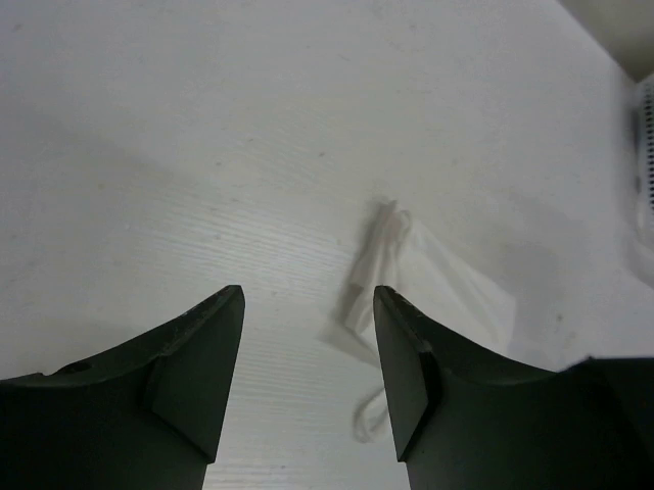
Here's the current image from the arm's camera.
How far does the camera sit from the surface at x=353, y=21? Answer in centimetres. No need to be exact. roughly 32 centimetres
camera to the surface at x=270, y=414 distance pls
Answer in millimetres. roughly 245 millimetres
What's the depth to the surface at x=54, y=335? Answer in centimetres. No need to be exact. roughly 19 centimetres
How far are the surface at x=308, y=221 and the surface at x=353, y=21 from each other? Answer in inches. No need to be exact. roughly 7 inches
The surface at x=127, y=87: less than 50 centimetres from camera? yes
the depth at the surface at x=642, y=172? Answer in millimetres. roughly 592 millimetres
